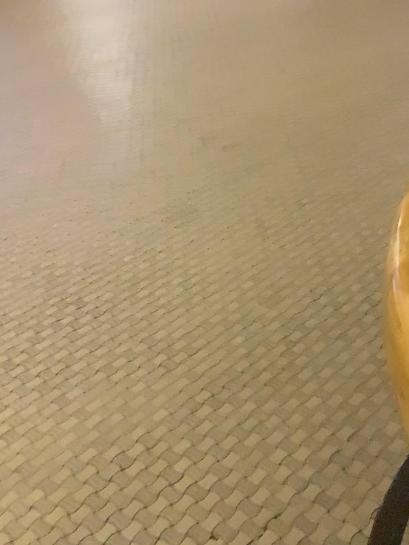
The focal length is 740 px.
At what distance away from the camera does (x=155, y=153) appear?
10.7 ft

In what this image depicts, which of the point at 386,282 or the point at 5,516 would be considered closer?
the point at 386,282

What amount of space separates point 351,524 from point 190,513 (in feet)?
1.12

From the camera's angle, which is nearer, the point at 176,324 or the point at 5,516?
the point at 5,516

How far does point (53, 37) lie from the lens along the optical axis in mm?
4981

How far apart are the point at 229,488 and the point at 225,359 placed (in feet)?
1.48

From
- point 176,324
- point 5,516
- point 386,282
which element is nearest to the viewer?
point 386,282

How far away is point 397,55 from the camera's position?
14.2ft

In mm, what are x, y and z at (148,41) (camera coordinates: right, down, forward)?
(-363, -1499, 4790)

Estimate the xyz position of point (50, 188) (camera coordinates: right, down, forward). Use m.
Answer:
(-0.63, -0.34, 3.03)

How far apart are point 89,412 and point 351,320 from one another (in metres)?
0.80

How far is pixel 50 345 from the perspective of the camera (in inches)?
84.0

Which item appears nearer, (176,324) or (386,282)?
(386,282)

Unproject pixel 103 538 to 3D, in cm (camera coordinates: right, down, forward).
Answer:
(-21, 55, 156)

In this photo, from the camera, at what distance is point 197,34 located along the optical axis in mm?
4877

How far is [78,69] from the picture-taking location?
4.37m

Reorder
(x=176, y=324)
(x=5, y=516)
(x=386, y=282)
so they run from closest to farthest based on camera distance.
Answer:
(x=386, y=282) < (x=5, y=516) < (x=176, y=324)

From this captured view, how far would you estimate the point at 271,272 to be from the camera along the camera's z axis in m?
2.40

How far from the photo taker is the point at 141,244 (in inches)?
102

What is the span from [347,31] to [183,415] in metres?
3.67

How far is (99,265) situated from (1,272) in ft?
1.07

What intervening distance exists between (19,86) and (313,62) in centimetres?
168

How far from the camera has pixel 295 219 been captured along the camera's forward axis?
269 cm
